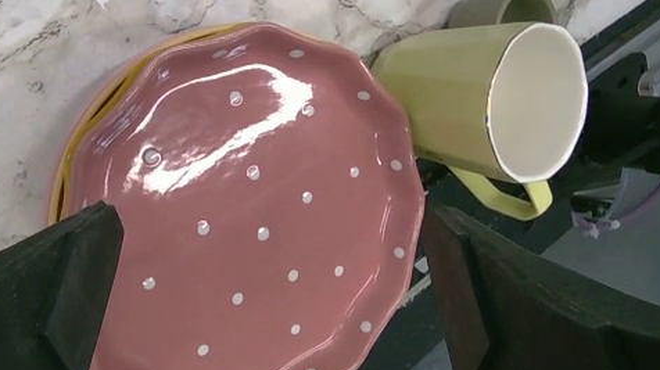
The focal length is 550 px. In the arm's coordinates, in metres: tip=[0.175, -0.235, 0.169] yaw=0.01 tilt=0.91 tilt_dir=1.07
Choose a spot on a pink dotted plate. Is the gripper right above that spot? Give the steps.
Pink dotted plate: pixel (253, 161)
Going straight down, the gripper lands at: (151, 169)
Error right in the image ≈ 0.051 m
Error up in the image ≈ -0.001 m
Image right, in the arm's axes = (cos(yaw), sin(yaw)) = (cos(0.01), sin(0.01)) = (1.000, 0.010)
Image up, in the arm's axes = (-sin(yaw), cos(yaw)) = (-0.010, 1.000)
Move = error right · image right + error up · image up = 0.051 · (1.000, 0.010) + (-0.001) · (-0.010, 1.000) = (0.051, 0.000) m
Goal = tip + move = (0.175, -0.235) + (0.051, 0.000) = (0.226, -0.235) m
Length of the move = √(0.051² + 0.000²) = 0.051 m
Lined up (within 0.02 m)? 0.051 ≥ 0.02, so no
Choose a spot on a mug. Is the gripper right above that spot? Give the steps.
Mug: pixel (492, 78)
Going straight down, the gripper lands at: (151, 169)
Error right in the image ≈ 0.143 m
Error up in the image ≈ 0.041 m
Image right, in the arm's axes = (cos(yaw), sin(yaw)) = (cos(0.01), sin(0.01)) = (1.000, 0.010)
Image up, in the arm's axes = (-sin(yaw), cos(yaw)) = (-0.010, 1.000)
Move = error right · image right + error up · image up = 0.143 · (1.000, 0.010) + 0.041 · (-0.010, 1.000) = (0.143, 0.042) m
Goal = tip + move = (0.175, -0.235) + (0.143, 0.042) = (0.318, -0.193) m
Length of the move = √(0.143² + 0.042²) = 0.149 m
Lined up (within 0.02 m)? 0.149 ≥ 0.02, so no
